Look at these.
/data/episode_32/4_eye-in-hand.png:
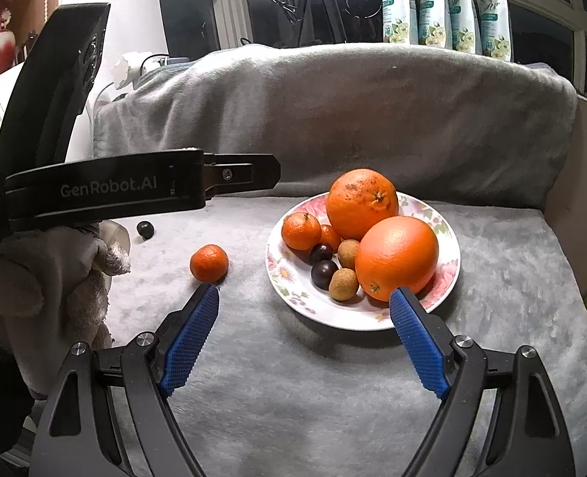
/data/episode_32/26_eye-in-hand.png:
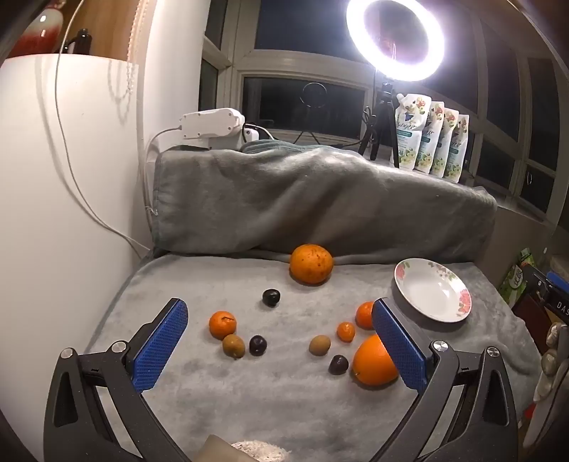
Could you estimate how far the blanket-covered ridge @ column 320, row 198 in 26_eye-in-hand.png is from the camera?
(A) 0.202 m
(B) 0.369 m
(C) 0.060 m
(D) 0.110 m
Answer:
B
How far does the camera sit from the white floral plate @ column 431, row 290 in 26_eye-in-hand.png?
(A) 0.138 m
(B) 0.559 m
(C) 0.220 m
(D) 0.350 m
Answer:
D
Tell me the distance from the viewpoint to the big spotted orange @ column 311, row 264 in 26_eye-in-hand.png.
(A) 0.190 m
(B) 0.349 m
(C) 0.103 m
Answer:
B
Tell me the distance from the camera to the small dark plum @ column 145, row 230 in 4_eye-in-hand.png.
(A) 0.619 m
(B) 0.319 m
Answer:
B
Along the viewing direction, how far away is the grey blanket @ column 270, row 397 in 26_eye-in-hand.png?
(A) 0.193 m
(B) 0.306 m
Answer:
A
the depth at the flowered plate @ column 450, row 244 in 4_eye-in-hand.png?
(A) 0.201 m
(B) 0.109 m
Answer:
A
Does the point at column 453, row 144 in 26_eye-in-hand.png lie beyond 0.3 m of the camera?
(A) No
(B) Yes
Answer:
B
